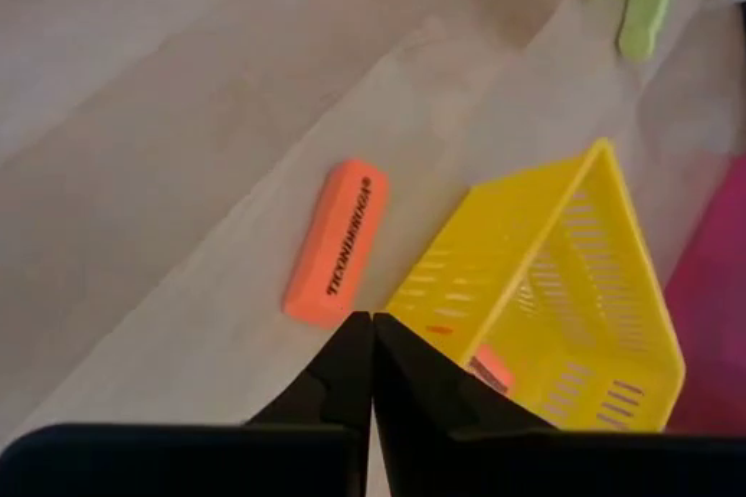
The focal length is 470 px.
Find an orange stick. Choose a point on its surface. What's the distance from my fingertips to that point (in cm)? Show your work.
Where the fingertips would meet: at (367, 333), depth ≈ 11.0 cm
Orange stick: at (337, 242), depth ≈ 16.1 cm
Ahead = object depth - fingertip depth = 16.1 - 11.0 = 5.1 cm
Right of the fingertips ≈ -0.5 cm
Down from the fingertips ≈ -2.2 cm
Straight-line distance = sqrt(ahead^2 + right^2 + down^2) = sqrt(5.1^2 + (-0.5)^2 + (-2.2)^2) = 5.6 cm
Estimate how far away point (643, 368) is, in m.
0.241
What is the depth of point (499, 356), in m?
0.236
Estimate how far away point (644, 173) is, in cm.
31.8
